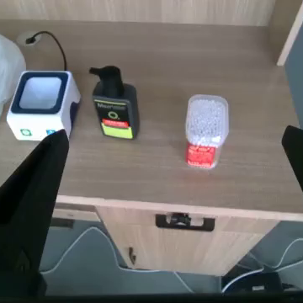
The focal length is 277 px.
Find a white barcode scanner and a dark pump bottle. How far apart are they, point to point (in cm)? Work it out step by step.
White barcode scanner: pixel (40, 106), depth ≈ 45.3 cm
Dark pump bottle: pixel (112, 109), depth ≈ 41.9 cm
Difference in the image plane ≈ 12.3 cm
Depth difference = 45.3 - 41.9 = 3.4 cm
Straight-line distance = sqrt(difference in the image plane^2 + depth difference^2) = sqrt(12.3^2 + 3.4^2) = 12.8 cm
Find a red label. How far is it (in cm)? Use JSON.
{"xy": [201, 156], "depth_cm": 41.4}
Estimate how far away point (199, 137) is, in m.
0.384
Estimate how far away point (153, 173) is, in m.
0.455
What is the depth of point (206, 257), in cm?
75.2
